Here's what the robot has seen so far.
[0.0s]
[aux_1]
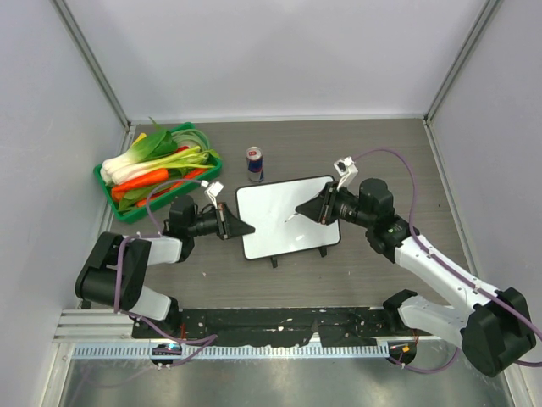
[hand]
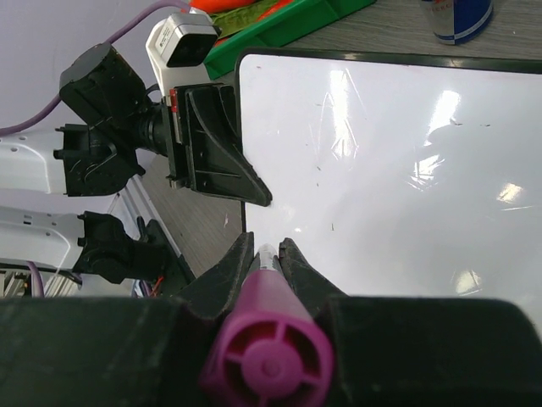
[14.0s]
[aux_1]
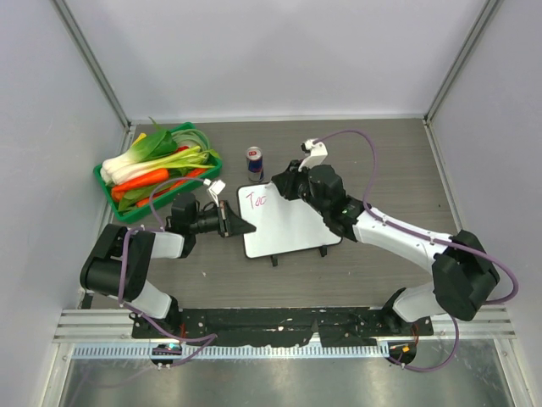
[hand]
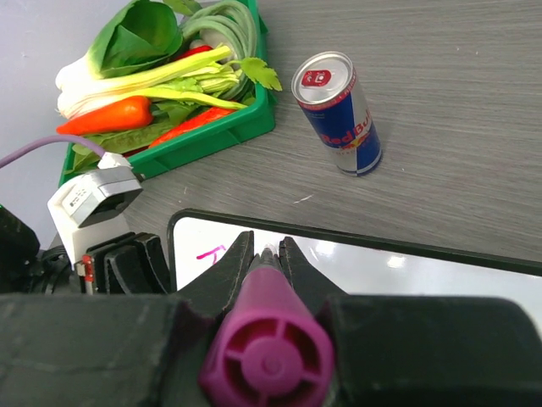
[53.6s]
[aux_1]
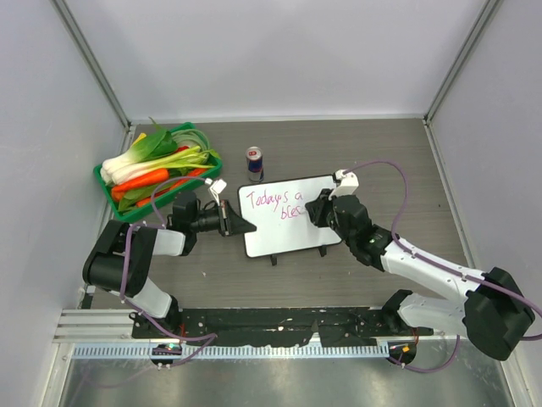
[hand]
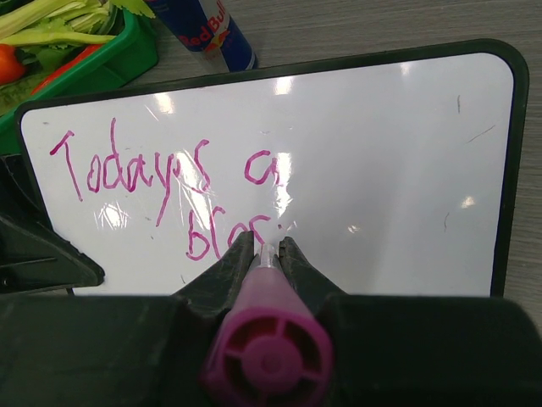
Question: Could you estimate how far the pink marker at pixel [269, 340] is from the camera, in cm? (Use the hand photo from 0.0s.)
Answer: about 4.9 centimeters

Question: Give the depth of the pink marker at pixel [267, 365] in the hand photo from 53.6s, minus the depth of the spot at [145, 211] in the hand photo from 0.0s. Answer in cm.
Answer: -61.1 centimeters

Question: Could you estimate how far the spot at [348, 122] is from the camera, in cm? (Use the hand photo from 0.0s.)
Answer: about 22.5 centimeters

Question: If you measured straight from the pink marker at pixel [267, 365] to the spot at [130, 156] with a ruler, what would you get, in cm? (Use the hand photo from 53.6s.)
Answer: about 18.8 centimeters

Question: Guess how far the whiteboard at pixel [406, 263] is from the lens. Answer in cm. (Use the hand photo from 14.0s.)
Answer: about 17.4 centimeters

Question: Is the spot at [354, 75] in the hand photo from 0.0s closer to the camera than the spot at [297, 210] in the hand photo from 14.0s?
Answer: yes

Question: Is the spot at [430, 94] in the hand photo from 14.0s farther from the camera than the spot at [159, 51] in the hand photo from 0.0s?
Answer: yes

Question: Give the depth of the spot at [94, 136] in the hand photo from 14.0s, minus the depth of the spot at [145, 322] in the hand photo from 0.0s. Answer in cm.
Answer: 45.9 centimeters

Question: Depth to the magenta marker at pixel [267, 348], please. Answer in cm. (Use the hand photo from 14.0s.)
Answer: about 4.8 centimeters

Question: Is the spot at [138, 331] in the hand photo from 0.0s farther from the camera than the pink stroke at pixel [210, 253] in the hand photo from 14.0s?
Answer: no

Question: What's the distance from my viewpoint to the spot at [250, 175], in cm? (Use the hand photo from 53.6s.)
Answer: about 18.9 centimeters

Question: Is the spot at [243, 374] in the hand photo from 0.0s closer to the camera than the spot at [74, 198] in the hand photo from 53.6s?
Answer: yes

